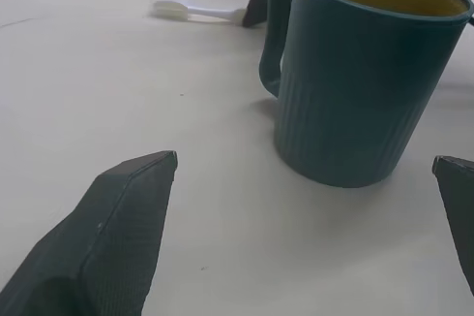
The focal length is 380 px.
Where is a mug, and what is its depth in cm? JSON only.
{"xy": [363, 33], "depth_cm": 14.3}
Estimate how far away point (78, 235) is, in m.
0.061
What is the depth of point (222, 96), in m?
0.233
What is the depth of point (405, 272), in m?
0.156
